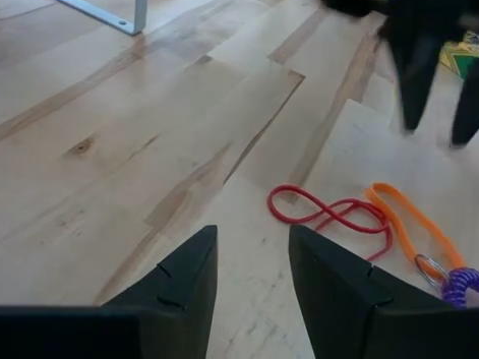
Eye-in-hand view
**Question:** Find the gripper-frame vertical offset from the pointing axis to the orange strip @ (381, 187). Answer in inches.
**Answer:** 1.2 inches down

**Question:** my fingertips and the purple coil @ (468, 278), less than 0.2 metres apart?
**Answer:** yes

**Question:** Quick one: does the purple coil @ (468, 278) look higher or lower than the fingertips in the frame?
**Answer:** lower

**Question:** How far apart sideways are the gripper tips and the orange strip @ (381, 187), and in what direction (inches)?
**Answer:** 4.0 inches right

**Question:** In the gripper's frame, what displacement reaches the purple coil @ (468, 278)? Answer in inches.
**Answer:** 5.0 inches right, 2.4 inches down and 2.3 inches forward

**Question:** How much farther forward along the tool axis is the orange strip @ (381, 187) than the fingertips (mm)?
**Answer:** ~121 millimetres

